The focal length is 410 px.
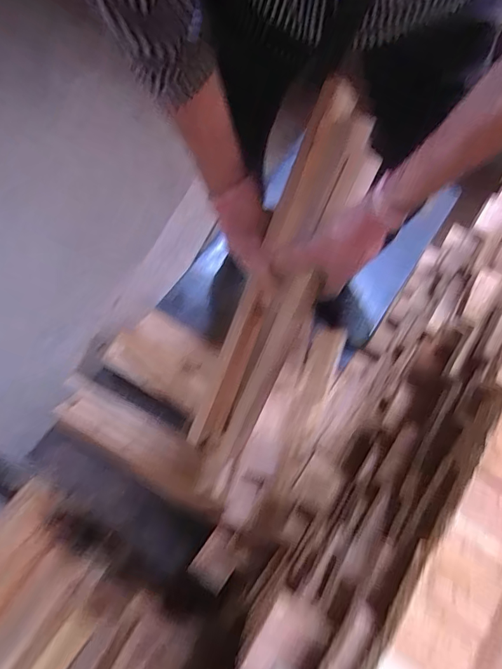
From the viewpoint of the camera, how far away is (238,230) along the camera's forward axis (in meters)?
0.510

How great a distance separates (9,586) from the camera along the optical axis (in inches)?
42.15

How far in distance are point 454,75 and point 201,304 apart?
0.702m

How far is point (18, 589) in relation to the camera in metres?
1.056

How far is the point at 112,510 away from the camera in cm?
91.0

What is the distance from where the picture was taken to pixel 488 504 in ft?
0.986

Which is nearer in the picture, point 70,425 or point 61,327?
point 70,425

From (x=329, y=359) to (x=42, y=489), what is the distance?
0.977 meters

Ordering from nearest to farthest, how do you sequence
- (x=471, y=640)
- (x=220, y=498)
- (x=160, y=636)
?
1. (x=471, y=640)
2. (x=220, y=498)
3. (x=160, y=636)

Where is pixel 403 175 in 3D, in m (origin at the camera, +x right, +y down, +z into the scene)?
(0.155, -0.162, 0.416)

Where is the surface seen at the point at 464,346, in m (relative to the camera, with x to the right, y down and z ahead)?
(0.245, 0.013, 0.470)

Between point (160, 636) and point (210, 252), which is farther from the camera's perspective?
point (210, 252)

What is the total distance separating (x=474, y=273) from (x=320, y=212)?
1.069ft

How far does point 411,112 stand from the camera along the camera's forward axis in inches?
23.58

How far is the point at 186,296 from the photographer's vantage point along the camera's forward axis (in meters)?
1.075

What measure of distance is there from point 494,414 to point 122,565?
0.999 metres

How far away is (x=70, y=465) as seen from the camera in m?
0.939

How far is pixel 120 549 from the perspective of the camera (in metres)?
1.042

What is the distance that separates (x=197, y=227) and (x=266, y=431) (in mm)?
874

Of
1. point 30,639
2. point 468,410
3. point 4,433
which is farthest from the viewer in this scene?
point 4,433

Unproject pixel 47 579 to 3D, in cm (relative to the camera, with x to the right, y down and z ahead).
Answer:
(-51.5, 61.9, 103.4)

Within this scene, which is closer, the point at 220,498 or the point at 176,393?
the point at 220,498

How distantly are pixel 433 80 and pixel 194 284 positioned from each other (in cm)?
69.4
